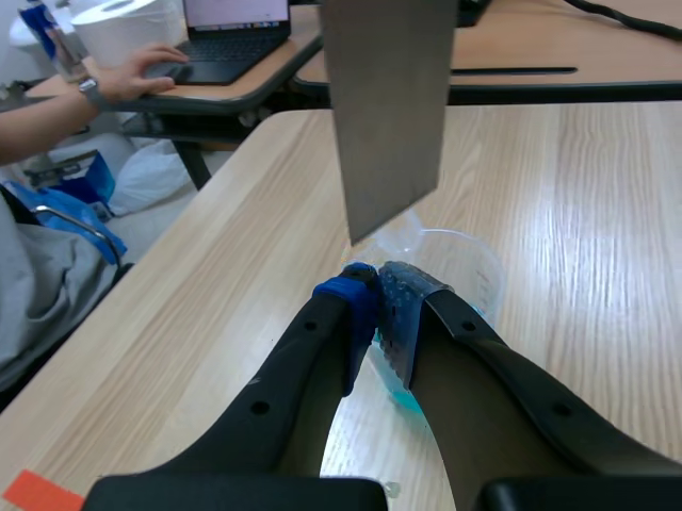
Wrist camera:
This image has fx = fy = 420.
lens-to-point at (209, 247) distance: 43.8 cm.
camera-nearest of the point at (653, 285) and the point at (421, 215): The point at (653, 285).
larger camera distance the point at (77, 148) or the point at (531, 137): The point at (77, 148).
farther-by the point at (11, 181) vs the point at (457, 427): 151.0 cm.
